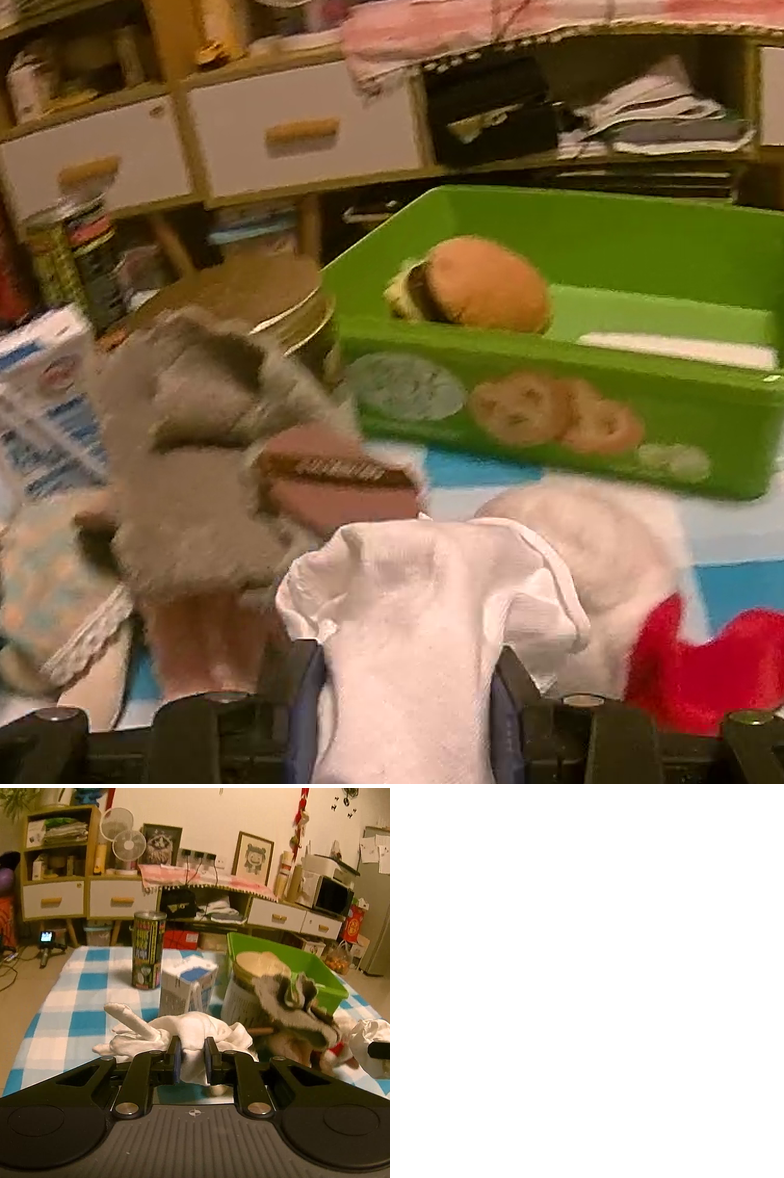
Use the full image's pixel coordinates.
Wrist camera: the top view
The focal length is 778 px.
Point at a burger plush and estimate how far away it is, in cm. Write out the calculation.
Location: (475, 286)
Opposite edges: (398, 274), (548, 290)
Size in pixels = sqrt((548 - 398)^2 + (290 - 274)^2) = 151 px
Real size: about 7.6 cm
Distance from the camera = focal length * real size / size in pixels = 778 * 7.6 / 151 = 39.2 cm
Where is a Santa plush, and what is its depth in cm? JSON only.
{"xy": [704, 655], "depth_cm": 21.0}
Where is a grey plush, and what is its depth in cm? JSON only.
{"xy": [205, 478], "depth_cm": 22.8}
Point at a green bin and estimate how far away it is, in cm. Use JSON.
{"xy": [600, 385], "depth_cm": 30.7}
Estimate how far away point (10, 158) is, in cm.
118.6
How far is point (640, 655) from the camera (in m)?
0.206
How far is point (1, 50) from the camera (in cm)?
110.6
